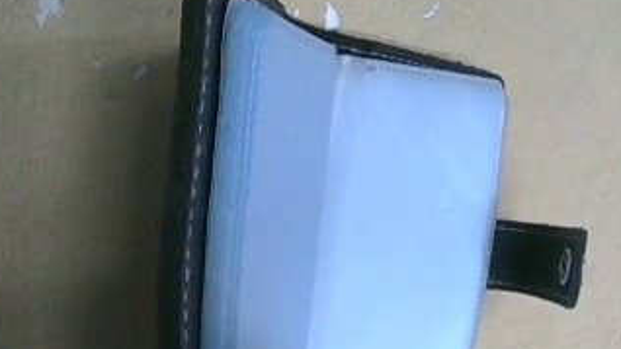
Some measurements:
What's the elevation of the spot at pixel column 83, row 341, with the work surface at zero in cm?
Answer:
approx. 0.0 cm
